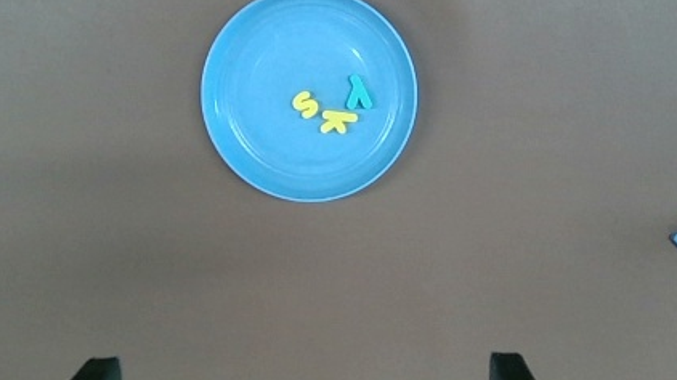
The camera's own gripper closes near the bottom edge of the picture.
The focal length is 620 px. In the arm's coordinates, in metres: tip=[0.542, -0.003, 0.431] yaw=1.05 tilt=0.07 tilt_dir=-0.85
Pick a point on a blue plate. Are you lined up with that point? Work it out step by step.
Blue plate: pixel (302, 37)
Going straight down, the gripper lands at: (347, 129)
Error right in the image ≈ -0.041 m
Error up in the image ≈ 0.086 m
Image right, in the arm's axes = (cos(yaw), sin(yaw)) = (cos(1.05), sin(1.05)) = (0.498, 0.867)
Image up, in the arm's axes = (-sin(yaw), cos(yaw)) = (-0.867, 0.498)
Move = error right × image right + error up × image up = -0.041 × (0.498, 0.867) + 0.086 × (-0.867, 0.498) = (-0.095, 0.007) m
Goal = tip + move = (0.542, -0.003) + (-0.095, 0.007) = (0.447, 0.004) m
Distance to move = √((-0.095)² + 0.007²) = 0.095 m
Lined up (within 0.02 m)? 0.095 ≥ 0.02, so no
